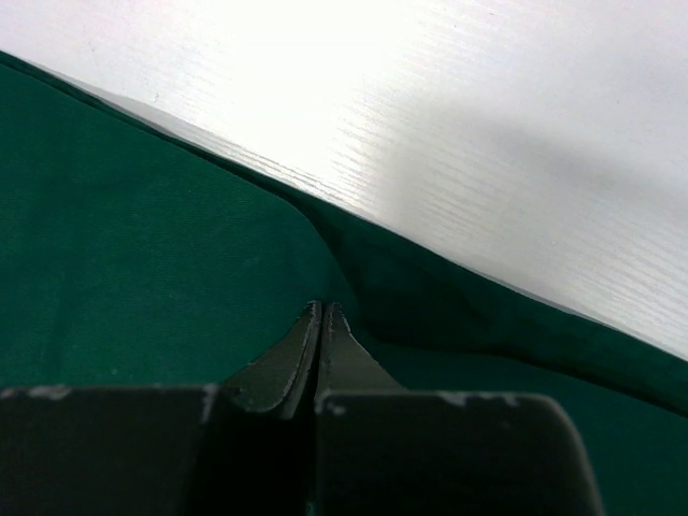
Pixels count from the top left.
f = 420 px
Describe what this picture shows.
A dark gripper with its pointed jaws together is over a folded dark green cloth, with a pale, faintly lined surface beside it.
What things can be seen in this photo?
Green cloth, pale surface, dark gripper jaws
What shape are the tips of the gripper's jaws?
They taper to narrow points that sit side by side.
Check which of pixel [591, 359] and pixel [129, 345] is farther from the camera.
pixel [129, 345]
